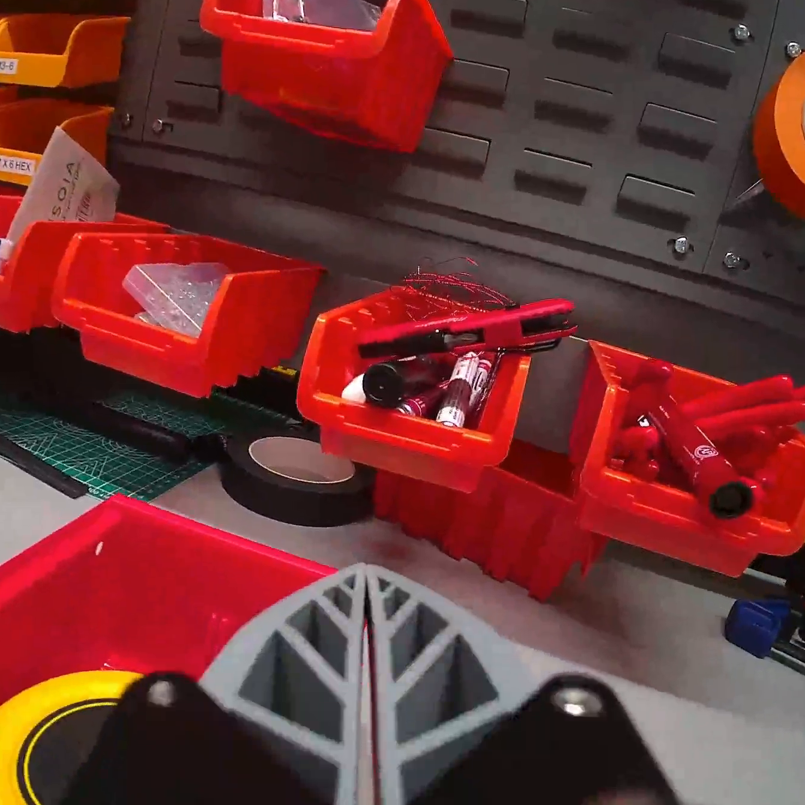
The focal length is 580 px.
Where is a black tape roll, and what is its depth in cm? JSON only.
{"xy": [278, 475], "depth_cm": 38.8}
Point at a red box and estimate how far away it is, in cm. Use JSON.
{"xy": [113, 590], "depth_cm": 20.6}
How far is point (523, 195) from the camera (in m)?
0.407
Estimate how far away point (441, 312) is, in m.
0.394
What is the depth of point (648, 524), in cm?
25.9
